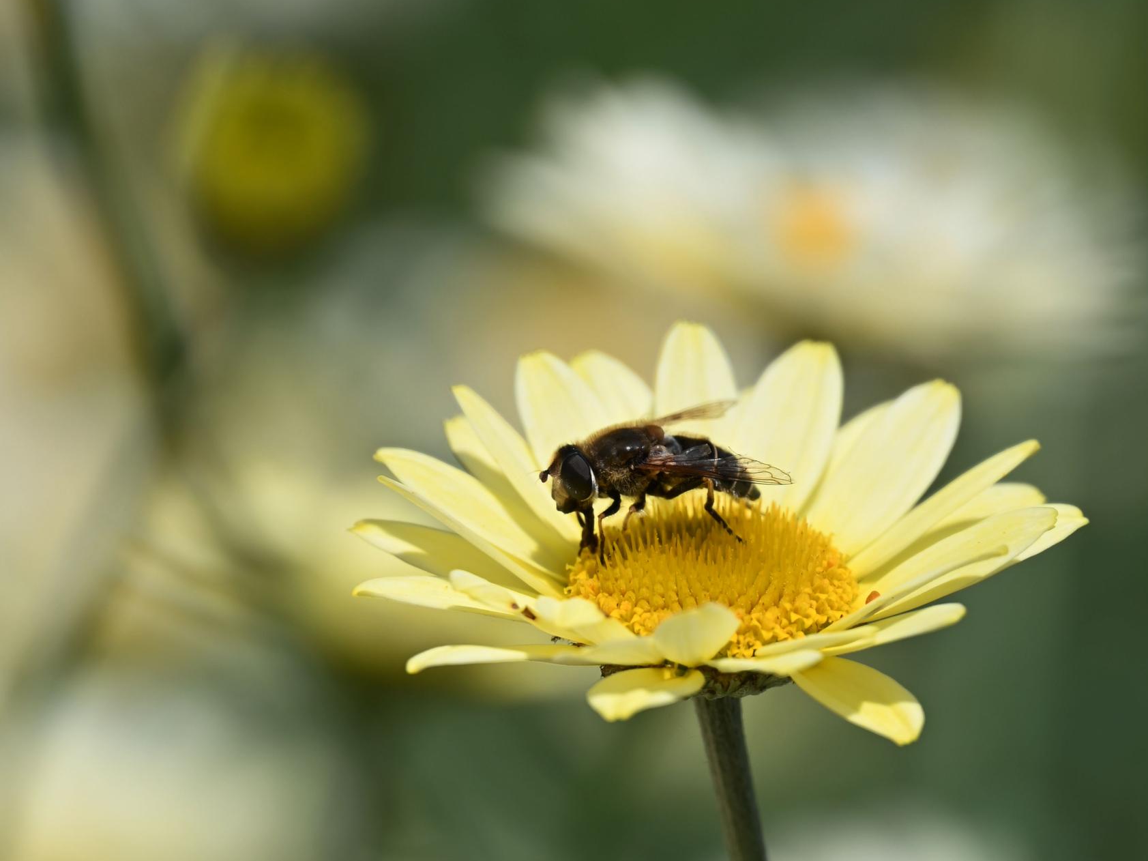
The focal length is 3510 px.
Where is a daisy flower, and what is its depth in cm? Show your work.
Position in the image: (692, 568)
Edge pixels: (363, 533), (1082, 519)
Apparent span = √((1082 − 363)² + (533 − 519)²) = 719 px
Physical span ≈ 3.5 cm
Distance from the camera = focal length × physical span / apparent span = 3510 × 3.5 / 719 = 17.1 cm
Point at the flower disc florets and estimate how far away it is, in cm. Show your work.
Position in the image: (722, 573)
Edge pixels: (573, 566), (857, 580)
Apparent span = √((857 − 573)² + (580 − 566)²) = 284 px
Physical span ≈ 1.4 cm
Distance from the camera = focal length × physical span / apparent span = 3510 × 1.4 / 284 = 17.3 cm
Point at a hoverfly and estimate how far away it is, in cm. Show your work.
Position in the image: (650, 471)
Edge pixels: (540, 479), (789, 475)
Apparent span = √((789 − 540)² + (479 − 475)²) = 249 px
Physical span ≈ 1.3 cm
Distance from the camera = focal length × physical span / apparent span = 3510 × 1.3 / 249 = 18.3 cm
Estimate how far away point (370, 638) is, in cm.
22.9
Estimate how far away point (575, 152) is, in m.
0.262
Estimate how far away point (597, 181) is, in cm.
25.6
